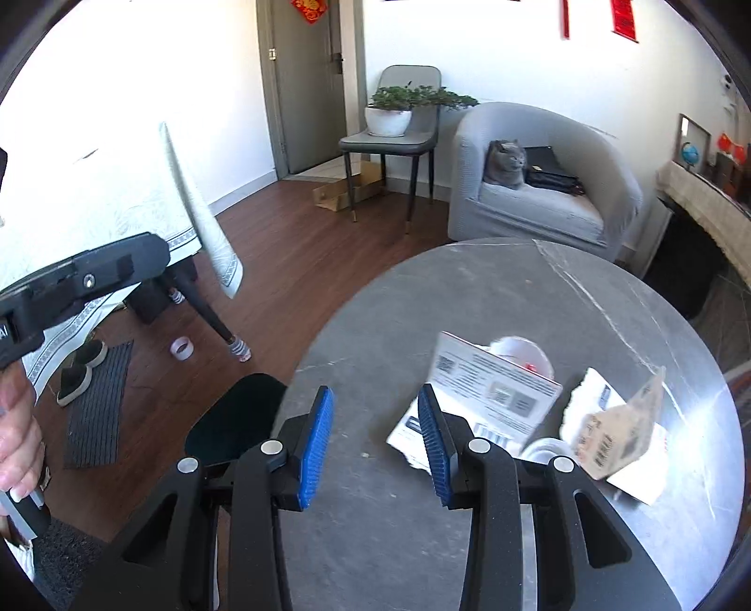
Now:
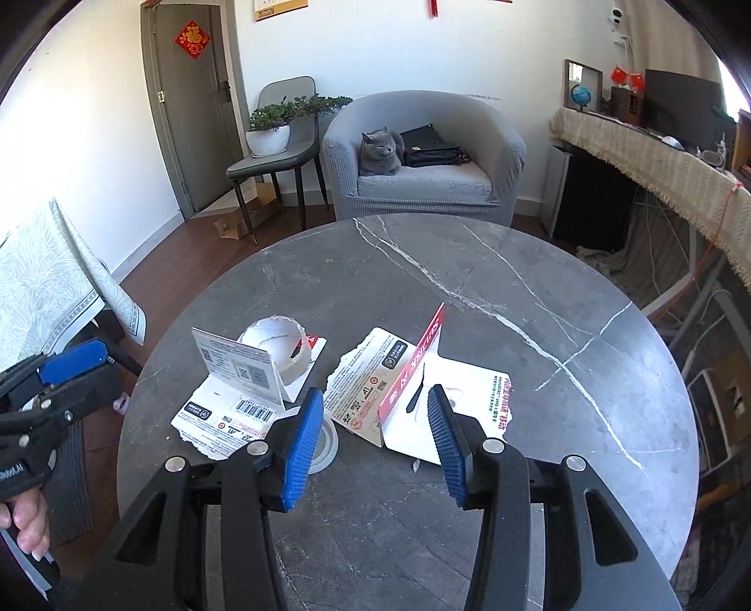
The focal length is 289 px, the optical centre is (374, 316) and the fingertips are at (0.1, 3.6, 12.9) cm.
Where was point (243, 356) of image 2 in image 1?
[519, 381]
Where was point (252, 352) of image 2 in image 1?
[536, 381]
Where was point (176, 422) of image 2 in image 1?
[397, 443]
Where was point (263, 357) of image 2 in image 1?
[548, 389]
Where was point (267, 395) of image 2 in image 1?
[515, 422]
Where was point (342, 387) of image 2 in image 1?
[576, 422]
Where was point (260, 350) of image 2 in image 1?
[547, 381]
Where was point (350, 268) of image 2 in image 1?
[550, 296]
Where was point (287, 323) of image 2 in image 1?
[527, 346]
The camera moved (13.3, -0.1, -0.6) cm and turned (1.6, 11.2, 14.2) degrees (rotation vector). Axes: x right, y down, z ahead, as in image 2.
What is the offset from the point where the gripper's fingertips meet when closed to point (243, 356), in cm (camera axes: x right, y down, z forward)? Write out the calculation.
Match in image 1: (519, 381)
Lens distortion: too large to triangulate
Depth by eye ~ 15.4 cm
Right of the camera ~ -7.6 cm
Down from the camera ~ 2.3 cm
Offset = (right, down, depth) - fingertips = (-7.6, 2.3, 15.4) - (0.1, 3.6, 12.9) = (-7.7, -1.3, 2.5) cm
Between the fingers? no
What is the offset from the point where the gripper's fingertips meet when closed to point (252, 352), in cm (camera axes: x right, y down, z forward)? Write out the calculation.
Match in image 1: (536, 381)
Lens distortion: too large to triangulate
Depth by eye ~ 14.9 cm
Right of the camera ~ -6.8 cm
Down from the camera ~ 2.0 cm
Offset = (right, down, depth) - fingertips = (-6.8, 2.0, 14.9) - (0.1, 3.6, 12.9) = (-6.9, -1.6, 2.0) cm
Between the fingers? no
